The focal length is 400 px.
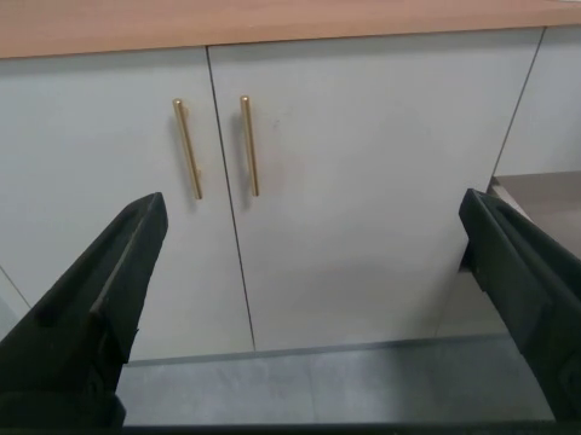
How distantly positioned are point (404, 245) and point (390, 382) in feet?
1.31

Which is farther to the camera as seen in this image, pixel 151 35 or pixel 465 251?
pixel 465 251

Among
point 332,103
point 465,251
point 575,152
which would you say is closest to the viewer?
point 332,103

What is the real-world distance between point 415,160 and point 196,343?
542 millimetres

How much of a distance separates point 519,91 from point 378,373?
2.180 ft

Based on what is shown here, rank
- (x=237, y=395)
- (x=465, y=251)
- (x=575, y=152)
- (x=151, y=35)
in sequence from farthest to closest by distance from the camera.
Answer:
1. (x=237, y=395)
2. (x=465, y=251)
3. (x=575, y=152)
4. (x=151, y=35)

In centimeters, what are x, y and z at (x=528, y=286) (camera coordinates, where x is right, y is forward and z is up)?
(5.5, 9.1, -1.6)

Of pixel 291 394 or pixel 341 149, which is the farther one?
pixel 291 394

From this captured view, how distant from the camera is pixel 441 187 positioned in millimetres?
598

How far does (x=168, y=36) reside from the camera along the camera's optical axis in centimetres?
39.9

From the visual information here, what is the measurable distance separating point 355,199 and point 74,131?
0.38 meters

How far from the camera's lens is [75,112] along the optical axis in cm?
44.2

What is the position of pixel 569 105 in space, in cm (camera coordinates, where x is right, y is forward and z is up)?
(37.2, 53.0, 14.9)

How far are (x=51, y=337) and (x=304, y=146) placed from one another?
0.47 metres

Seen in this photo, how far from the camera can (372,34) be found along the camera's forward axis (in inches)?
16.67

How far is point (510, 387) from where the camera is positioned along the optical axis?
0.89 meters

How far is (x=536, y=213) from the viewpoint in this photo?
775mm

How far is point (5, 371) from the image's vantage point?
0.213 feet

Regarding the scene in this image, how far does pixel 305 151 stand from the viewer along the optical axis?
0.52 metres

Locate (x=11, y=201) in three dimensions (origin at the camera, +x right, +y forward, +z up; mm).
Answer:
(-359, 502, 21)

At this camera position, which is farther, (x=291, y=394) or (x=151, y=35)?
(x=291, y=394)

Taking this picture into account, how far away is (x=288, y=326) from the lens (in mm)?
783

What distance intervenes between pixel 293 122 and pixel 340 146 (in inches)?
2.97
